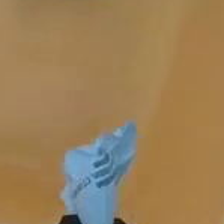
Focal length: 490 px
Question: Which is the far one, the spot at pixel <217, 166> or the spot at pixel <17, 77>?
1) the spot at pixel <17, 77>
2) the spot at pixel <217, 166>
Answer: 1

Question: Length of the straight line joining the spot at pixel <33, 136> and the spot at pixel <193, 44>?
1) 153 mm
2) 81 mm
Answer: 2

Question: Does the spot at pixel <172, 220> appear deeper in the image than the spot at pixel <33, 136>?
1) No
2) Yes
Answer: 1

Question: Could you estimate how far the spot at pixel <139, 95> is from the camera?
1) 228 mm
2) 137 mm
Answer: 1

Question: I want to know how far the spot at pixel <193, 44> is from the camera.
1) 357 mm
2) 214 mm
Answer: 2

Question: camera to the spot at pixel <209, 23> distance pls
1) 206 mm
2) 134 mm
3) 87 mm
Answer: 1

